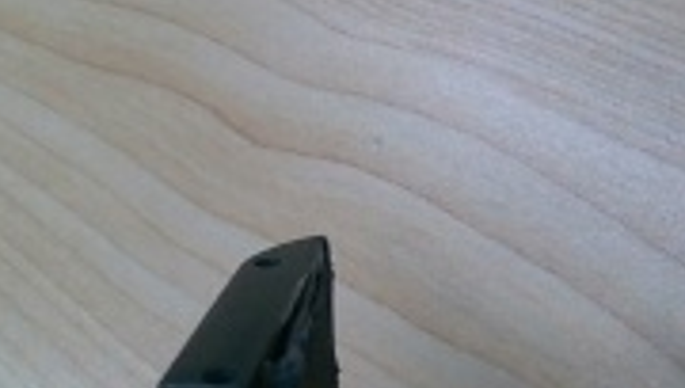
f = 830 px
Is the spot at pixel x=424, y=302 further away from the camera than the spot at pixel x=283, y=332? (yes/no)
yes
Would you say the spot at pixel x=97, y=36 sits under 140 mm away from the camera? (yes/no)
no
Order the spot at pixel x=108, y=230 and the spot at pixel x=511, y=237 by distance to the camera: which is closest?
The spot at pixel x=511, y=237, I think.
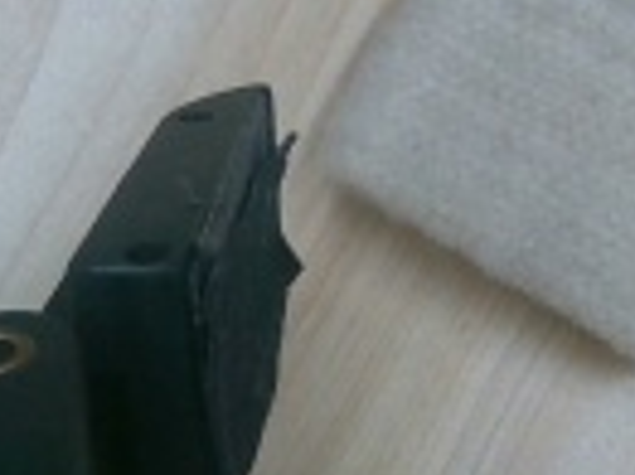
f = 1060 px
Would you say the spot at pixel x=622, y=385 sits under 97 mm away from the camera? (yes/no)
no
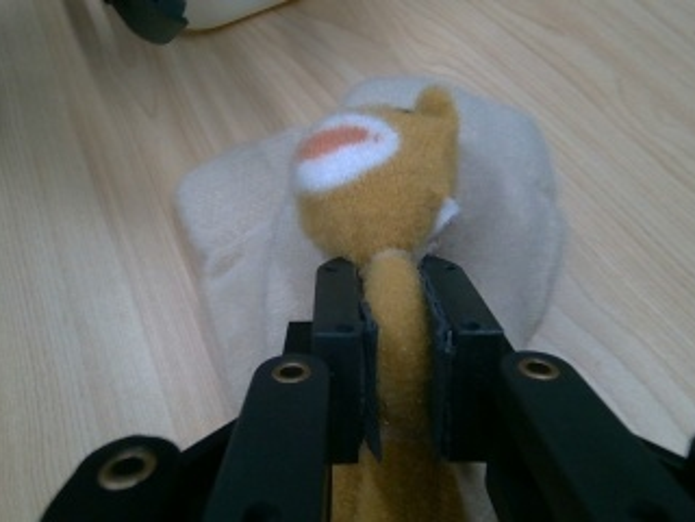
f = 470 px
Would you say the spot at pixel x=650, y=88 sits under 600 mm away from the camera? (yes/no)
yes
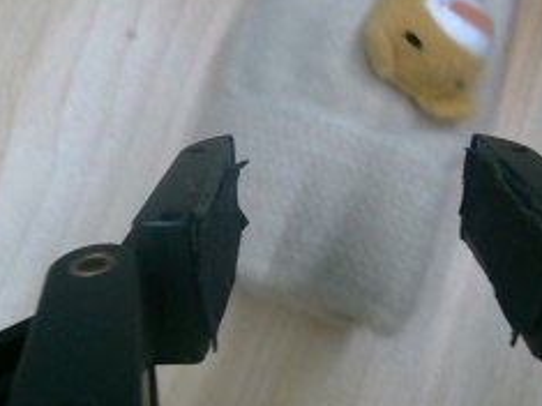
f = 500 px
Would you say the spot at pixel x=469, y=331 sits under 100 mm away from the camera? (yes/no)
no
